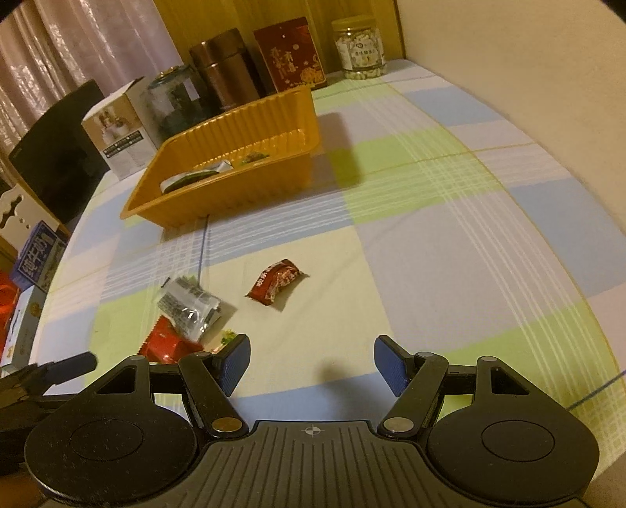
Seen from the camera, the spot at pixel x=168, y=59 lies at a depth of 1022 mm.
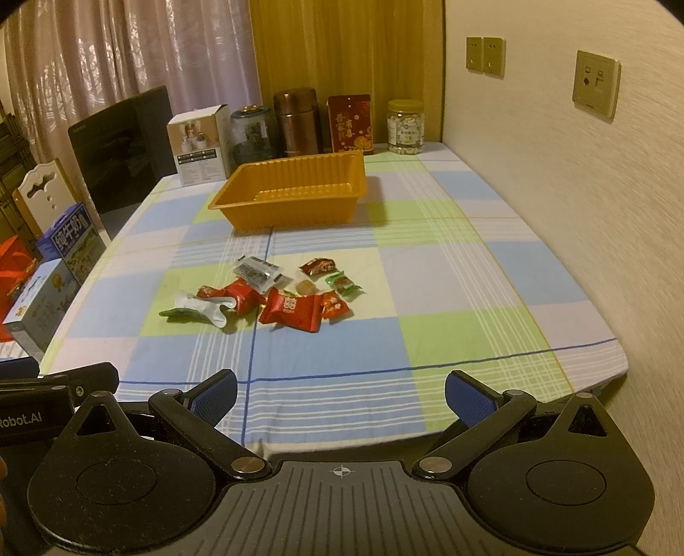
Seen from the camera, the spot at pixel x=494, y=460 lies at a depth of 55 mm.
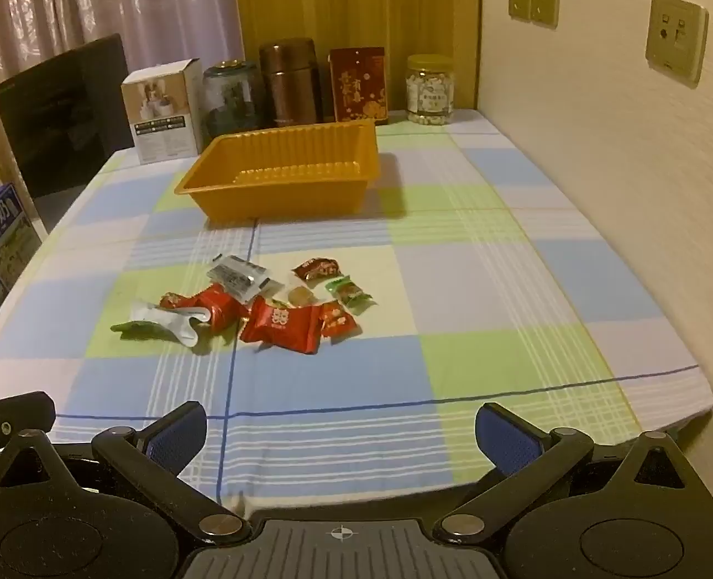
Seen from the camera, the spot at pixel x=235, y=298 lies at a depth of 419 mm.
